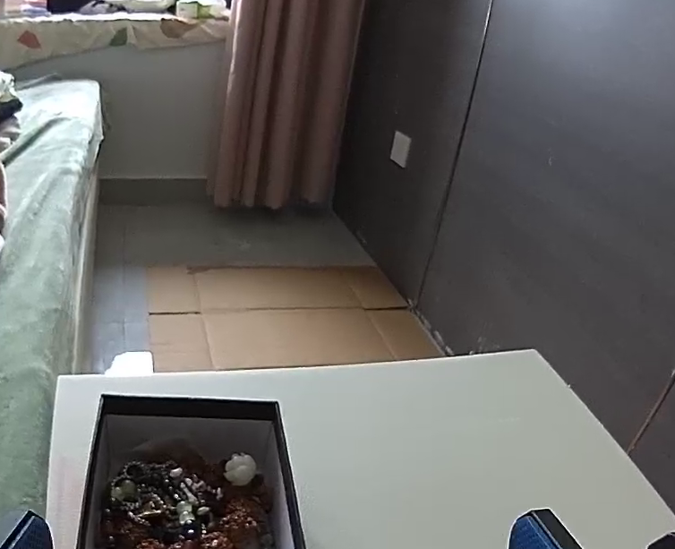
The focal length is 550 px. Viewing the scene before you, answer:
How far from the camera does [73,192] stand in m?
0.730

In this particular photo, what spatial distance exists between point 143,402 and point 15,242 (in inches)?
14.28

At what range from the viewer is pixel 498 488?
0.352 m

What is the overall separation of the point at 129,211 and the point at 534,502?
5.341 feet

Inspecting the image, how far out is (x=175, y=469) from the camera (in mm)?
281

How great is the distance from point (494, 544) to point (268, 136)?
5.023 ft

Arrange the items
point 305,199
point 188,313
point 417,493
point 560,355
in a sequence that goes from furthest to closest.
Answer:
point 305,199, point 188,313, point 560,355, point 417,493

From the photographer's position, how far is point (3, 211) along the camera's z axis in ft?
1.835

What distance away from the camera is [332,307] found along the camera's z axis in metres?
1.394

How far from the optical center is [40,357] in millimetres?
391

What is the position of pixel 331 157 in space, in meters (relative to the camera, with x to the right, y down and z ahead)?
(-0.015, -0.394, 1.824)

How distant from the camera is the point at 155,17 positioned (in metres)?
1.529

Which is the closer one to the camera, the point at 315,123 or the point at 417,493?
the point at 417,493

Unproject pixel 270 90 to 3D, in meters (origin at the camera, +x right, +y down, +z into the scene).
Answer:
(-0.190, -0.561, 1.605)

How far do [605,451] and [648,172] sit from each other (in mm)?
538

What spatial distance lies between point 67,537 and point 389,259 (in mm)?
1379

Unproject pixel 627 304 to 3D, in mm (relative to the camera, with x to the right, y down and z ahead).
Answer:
(465, 34, 797)

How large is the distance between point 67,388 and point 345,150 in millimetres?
1614

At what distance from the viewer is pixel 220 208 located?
72.26 inches

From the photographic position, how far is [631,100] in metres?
0.776

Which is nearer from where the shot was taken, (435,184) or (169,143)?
(435,184)

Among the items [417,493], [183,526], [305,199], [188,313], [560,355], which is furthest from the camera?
[305,199]

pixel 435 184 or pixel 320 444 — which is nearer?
pixel 320 444
